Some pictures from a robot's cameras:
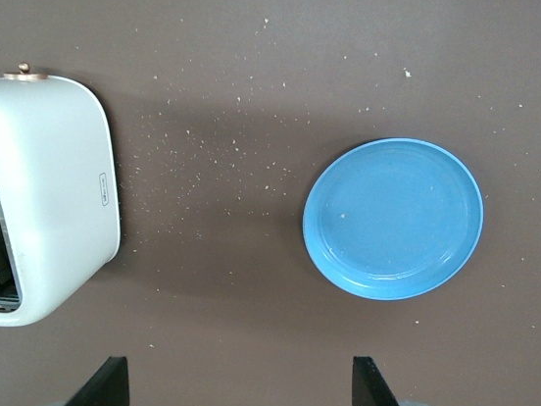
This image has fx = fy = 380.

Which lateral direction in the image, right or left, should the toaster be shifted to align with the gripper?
right
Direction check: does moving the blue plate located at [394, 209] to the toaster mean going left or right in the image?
left
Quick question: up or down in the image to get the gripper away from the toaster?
down
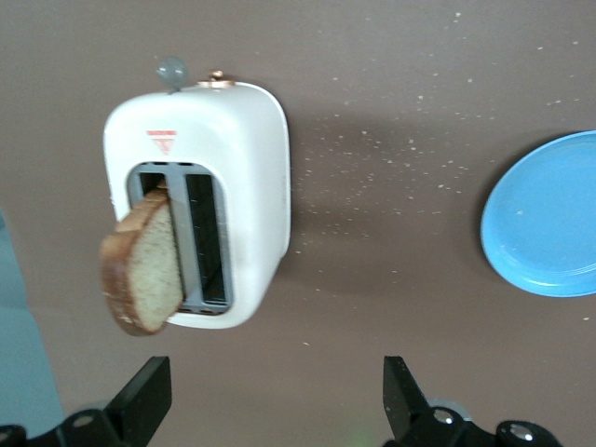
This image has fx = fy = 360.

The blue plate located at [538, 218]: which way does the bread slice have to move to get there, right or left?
right
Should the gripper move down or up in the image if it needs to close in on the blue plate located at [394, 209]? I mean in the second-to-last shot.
up
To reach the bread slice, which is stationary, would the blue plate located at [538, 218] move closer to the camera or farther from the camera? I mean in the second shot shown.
closer
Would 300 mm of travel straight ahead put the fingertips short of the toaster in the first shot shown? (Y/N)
N
